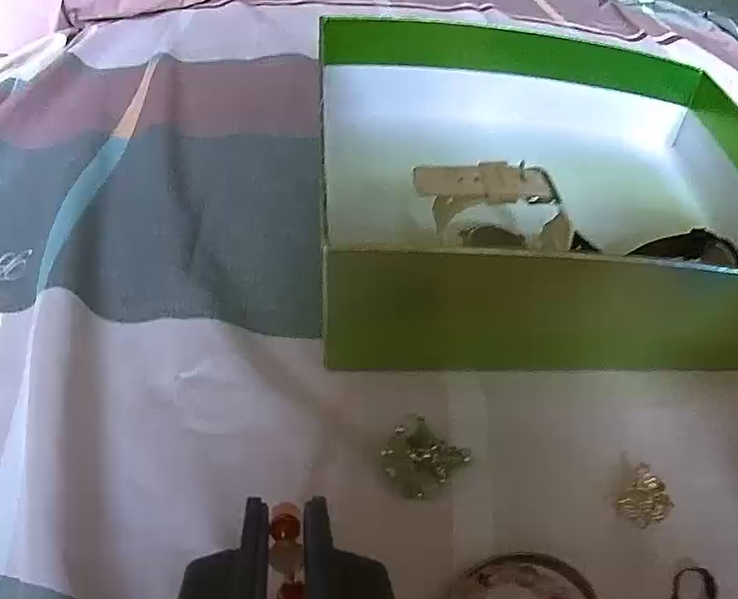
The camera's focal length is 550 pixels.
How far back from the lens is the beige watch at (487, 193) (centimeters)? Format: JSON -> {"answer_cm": 21.7}
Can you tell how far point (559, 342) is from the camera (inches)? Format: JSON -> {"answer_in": 8.4}
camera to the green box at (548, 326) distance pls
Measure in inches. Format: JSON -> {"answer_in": 8.0}
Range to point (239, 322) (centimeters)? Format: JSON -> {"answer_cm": 23.5}
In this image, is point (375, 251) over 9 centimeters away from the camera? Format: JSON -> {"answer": true}
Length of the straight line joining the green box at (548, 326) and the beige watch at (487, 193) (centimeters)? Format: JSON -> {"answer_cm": 5.8}
